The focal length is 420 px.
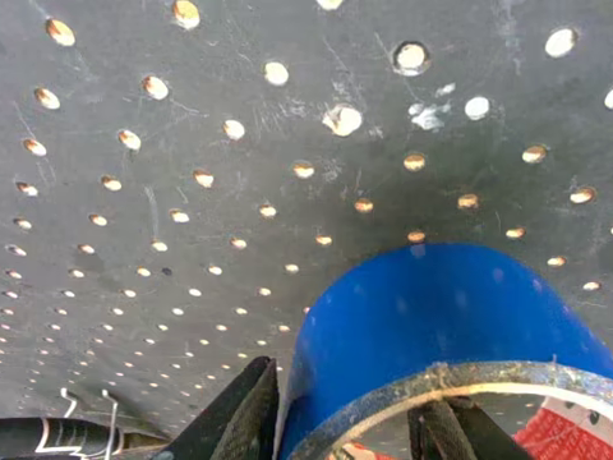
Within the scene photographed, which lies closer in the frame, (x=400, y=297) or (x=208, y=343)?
(x=400, y=297)

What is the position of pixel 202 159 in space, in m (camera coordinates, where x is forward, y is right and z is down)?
(0.102, -0.024, -0.017)

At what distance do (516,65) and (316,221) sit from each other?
6.0 cm

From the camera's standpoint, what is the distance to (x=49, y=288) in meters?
0.164

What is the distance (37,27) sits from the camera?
8.3 centimetres

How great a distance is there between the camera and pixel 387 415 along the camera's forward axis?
0.070m

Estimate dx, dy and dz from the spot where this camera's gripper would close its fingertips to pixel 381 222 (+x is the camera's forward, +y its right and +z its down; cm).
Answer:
(1.1, 1.1, -3.3)

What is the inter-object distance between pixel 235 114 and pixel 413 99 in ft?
0.122

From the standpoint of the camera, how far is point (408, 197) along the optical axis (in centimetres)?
10.1

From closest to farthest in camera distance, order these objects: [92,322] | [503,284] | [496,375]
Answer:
[496,375] < [503,284] < [92,322]

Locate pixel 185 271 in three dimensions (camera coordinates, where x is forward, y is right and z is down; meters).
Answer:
(0.142, -0.039, 0.014)

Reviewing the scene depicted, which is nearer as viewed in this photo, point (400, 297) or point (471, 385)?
point (471, 385)

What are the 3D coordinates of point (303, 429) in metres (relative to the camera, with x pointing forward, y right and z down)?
(0.075, 0.000, 0.036)

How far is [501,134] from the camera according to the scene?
84 mm

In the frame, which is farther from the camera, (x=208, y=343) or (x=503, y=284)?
(x=208, y=343)

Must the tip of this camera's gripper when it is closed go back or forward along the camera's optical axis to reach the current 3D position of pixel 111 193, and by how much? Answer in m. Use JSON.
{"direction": "forward", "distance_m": 0.018}

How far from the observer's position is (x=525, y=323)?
0.255 ft

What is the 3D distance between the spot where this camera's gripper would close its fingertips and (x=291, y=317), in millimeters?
59

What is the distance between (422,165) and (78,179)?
8.8 centimetres

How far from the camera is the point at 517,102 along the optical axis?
0.078 metres

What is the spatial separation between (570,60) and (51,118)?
108 mm

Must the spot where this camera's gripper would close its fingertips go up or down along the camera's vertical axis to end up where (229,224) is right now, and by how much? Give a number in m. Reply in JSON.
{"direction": "up", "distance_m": 0.033}

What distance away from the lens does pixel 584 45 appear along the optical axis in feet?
0.222

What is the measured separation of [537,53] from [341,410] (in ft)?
0.238

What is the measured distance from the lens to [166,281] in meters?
0.149

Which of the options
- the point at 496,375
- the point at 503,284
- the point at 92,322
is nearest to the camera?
the point at 496,375

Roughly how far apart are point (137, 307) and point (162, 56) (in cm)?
11.2
